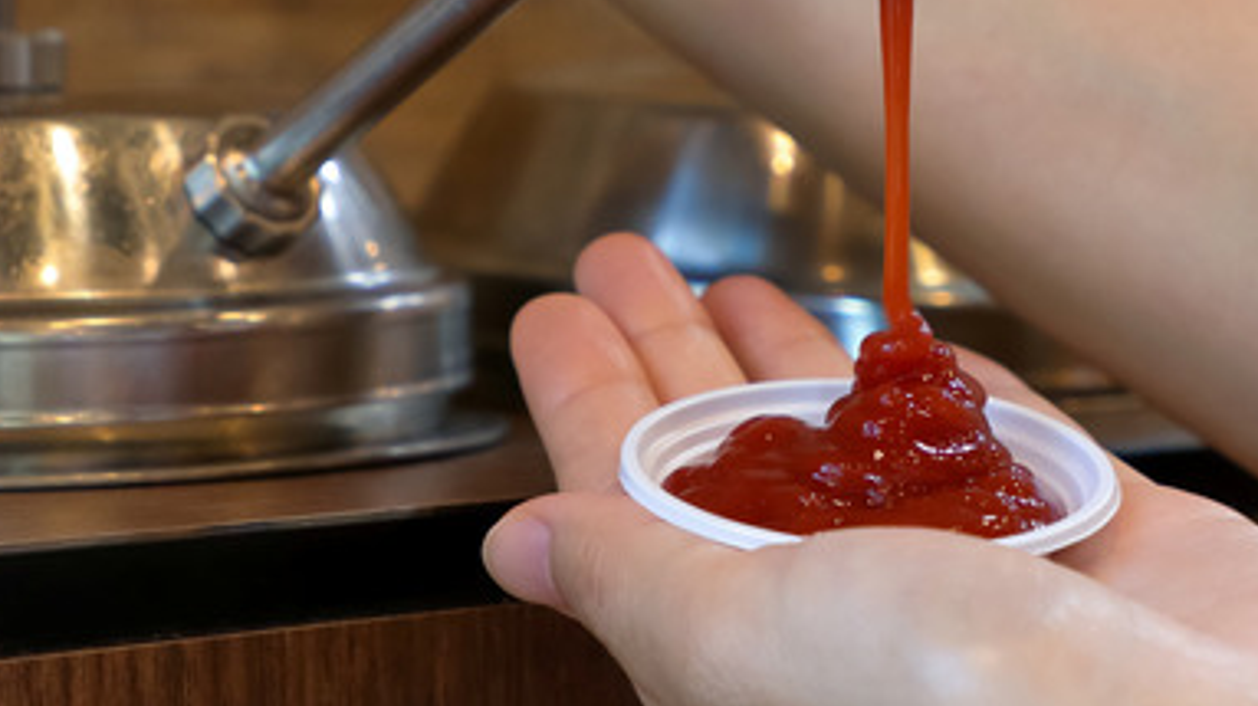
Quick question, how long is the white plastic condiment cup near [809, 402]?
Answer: 7.1cm.
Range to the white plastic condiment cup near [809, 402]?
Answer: 61.8cm.
